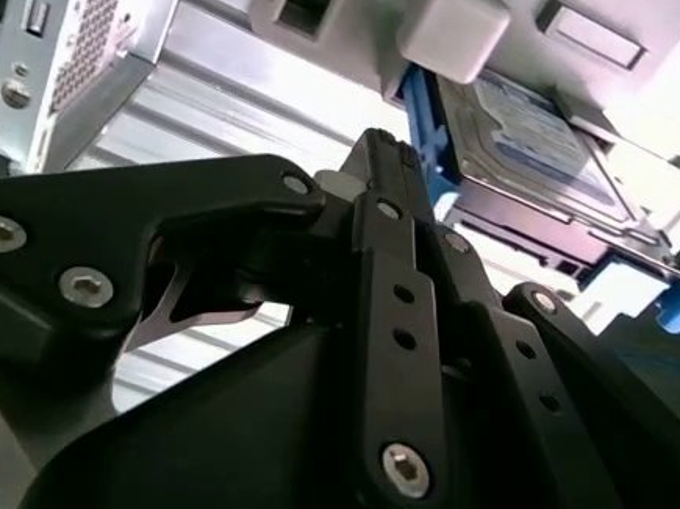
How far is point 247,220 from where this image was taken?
10.5cm

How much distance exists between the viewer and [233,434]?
0.070m

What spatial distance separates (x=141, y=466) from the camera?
6.2 centimetres

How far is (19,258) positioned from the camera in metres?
0.073

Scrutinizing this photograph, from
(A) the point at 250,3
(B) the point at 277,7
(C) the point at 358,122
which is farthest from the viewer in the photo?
(C) the point at 358,122

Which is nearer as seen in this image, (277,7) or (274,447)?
(274,447)

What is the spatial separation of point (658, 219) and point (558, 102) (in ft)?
0.425

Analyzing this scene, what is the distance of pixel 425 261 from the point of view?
4.83 inches

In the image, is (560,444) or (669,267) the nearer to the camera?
(560,444)

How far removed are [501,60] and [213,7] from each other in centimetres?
16.1

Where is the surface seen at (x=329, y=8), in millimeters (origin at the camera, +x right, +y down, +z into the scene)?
(-5, -117, 286)

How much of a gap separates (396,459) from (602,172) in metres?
0.250

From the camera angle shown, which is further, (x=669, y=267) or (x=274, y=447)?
(x=669, y=267)

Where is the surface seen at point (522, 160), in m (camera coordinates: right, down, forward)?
(0.073, -0.038, 0.246)

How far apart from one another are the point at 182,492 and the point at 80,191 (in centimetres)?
4.7

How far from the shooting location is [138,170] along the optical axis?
0.321 feet

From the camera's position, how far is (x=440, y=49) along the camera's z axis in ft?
0.645

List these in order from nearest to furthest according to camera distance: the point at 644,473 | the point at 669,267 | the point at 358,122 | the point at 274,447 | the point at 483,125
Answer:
the point at 274,447 → the point at 644,473 → the point at 669,267 → the point at 483,125 → the point at 358,122

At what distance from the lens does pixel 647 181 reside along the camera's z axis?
0.387 m

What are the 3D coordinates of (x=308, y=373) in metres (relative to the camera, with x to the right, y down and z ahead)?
(-0.004, 0.016, 0.083)

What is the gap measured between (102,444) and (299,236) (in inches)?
2.21

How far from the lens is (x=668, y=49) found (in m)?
0.328
